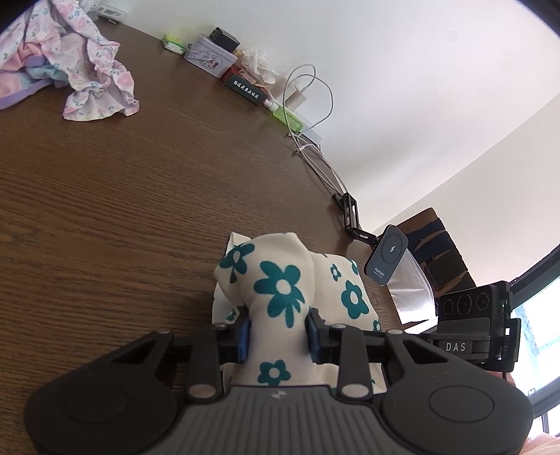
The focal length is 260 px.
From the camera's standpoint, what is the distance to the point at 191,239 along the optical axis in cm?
20.4

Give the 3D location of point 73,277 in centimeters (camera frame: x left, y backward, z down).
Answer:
(12.1, -11.8, 1.4)

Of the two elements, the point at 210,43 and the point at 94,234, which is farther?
the point at 210,43

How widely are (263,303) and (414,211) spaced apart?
4.351 feet

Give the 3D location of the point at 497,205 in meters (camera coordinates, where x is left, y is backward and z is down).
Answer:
(-1.052, -0.904, -0.233)

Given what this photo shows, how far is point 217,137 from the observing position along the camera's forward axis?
1.066ft

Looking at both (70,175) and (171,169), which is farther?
(171,169)

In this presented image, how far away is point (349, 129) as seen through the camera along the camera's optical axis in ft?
2.541

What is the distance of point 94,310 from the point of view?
12.0cm

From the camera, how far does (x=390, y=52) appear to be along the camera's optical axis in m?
0.534

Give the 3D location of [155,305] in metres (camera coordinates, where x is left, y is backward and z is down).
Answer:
(0.080, -0.152, 0.033)

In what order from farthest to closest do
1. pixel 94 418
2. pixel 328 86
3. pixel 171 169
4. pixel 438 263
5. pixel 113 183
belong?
1. pixel 438 263
2. pixel 328 86
3. pixel 171 169
4. pixel 113 183
5. pixel 94 418

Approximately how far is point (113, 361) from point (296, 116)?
685mm

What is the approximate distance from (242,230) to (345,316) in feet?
0.454

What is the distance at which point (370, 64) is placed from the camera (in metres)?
0.572

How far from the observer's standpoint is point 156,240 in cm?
17.8

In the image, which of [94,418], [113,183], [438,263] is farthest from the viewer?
[438,263]

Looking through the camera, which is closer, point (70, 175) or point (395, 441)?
point (395, 441)

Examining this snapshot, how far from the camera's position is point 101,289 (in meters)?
0.129

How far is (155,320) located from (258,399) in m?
0.117

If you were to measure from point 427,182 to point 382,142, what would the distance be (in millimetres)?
432

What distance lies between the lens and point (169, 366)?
0.257 ft

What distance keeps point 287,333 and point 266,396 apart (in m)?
0.062
